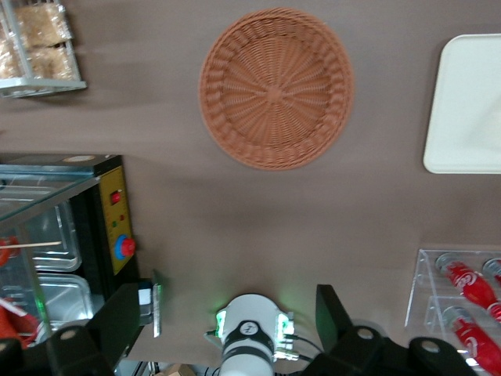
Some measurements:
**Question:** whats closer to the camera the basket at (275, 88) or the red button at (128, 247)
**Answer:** The basket

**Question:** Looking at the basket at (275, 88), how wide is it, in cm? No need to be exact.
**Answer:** About 29 centimeters

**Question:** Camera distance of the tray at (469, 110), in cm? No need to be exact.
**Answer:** About 60 centimeters

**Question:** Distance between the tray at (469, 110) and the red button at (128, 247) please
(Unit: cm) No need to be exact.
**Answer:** About 79 centimeters

